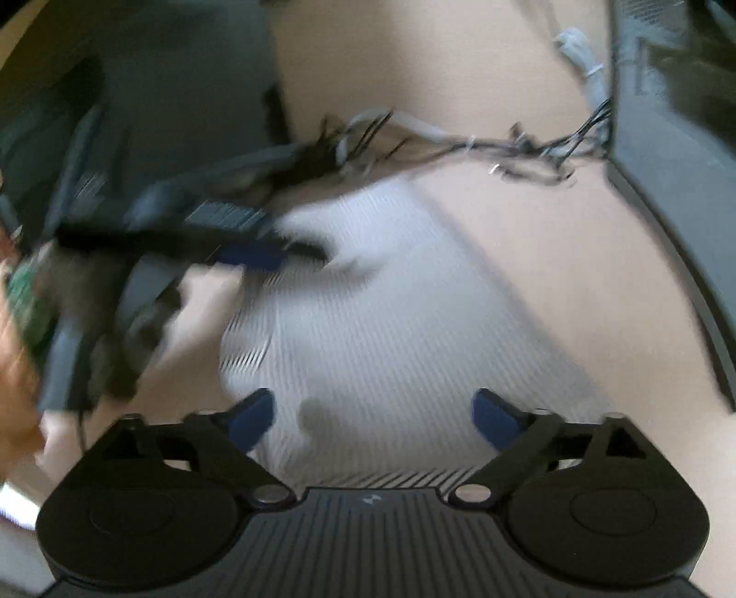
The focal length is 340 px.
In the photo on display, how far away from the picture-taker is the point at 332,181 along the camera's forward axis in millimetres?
437

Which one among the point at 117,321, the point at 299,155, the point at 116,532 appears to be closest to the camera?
the point at 116,532

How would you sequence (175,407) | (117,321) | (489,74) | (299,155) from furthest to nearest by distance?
(299,155) > (489,74) > (175,407) > (117,321)

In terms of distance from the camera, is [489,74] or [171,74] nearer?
[171,74]

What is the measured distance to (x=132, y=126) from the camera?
276 millimetres

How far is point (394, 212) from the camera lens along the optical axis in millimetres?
280

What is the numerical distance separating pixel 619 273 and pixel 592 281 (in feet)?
0.111

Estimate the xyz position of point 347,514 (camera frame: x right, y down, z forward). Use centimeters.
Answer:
(-0.4, 3.4, 5.2)

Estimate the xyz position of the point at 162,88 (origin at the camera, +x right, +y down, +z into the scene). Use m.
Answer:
(-0.215, -0.233, 0.244)

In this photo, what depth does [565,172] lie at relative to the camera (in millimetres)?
359

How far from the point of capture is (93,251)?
5.37 inches

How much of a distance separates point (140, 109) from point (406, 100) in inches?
13.43

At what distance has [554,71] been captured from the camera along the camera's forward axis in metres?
0.318

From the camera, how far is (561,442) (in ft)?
0.251

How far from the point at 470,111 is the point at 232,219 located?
0.391m

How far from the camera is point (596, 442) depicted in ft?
0.226

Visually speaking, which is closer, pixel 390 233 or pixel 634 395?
pixel 634 395

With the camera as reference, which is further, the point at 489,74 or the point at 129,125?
the point at 489,74

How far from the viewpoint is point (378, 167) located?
0.443 meters

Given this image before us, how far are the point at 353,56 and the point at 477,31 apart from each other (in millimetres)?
170

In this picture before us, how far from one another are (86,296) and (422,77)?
0.446m

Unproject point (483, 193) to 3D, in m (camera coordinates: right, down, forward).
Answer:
(0.124, -0.137, 0.357)

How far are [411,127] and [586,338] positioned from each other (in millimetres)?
347
